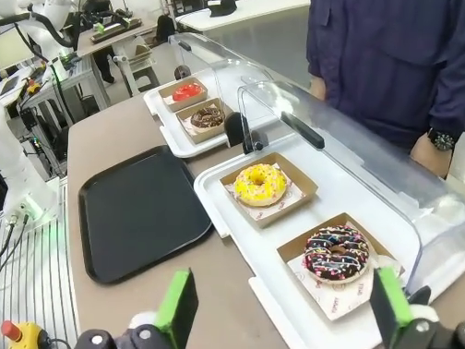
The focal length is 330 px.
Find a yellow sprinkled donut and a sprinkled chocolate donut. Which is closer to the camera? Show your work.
Yellow sprinkled donut: at (261, 185), depth ≈ 60.1 cm
Sprinkled chocolate donut: at (337, 251), depth ≈ 46.4 cm
Comparison: 46.4 < 60.1
Answer: sprinkled chocolate donut
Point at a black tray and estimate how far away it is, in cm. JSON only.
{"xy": [142, 211], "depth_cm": 63.3}
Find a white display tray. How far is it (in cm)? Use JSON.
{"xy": [324, 345], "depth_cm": 38.4}
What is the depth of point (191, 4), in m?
3.612
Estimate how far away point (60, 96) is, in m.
1.978
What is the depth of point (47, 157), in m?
2.138
